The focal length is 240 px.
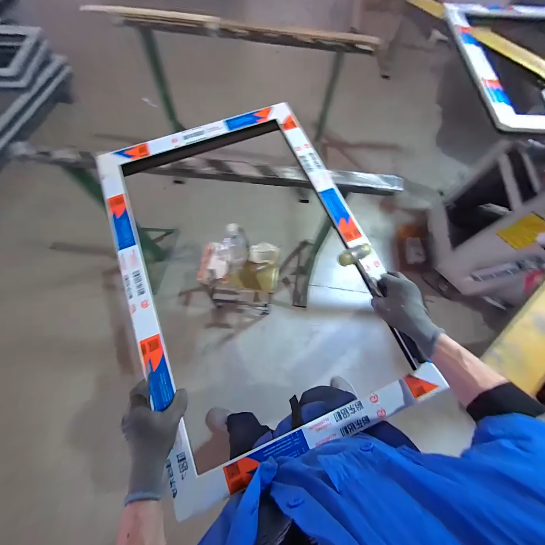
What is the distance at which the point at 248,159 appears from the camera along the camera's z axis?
5.269 feet

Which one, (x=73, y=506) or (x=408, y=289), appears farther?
(x=73, y=506)

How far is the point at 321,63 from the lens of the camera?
1323 mm

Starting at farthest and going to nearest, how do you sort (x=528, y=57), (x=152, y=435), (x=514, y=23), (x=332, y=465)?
(x=514, y=23) > (x=528, y=57) > (x=152, y=435) > (x=332, y=465)

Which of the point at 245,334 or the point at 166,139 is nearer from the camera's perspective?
the point at 166,139

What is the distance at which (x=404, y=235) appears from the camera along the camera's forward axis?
1791mm

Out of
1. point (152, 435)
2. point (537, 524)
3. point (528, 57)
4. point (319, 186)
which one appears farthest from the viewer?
point (528, 57)

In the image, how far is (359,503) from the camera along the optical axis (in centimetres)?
22.8

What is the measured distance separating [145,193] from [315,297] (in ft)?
3.933

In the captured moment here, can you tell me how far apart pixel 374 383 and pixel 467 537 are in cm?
140.1

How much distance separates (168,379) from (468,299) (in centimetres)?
176.5

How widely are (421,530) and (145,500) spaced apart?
1.306 ft

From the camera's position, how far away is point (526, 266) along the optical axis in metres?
1.096

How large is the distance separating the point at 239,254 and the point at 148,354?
64.5 cm

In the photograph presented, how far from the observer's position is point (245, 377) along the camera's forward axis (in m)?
1.498

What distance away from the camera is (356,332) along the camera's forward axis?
1.505 m

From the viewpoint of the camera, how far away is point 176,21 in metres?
1.201

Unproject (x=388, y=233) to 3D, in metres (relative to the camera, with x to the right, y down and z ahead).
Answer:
(0.888, -0.303, 1.819)

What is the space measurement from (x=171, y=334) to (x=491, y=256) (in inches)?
73.77

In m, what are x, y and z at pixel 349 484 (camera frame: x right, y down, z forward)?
(0.083, 0.227, 0.253)

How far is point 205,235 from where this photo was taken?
1535mm

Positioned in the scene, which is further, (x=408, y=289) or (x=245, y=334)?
(x=245, y=334)

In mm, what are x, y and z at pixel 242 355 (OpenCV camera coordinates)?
(-192, 535, 1523)
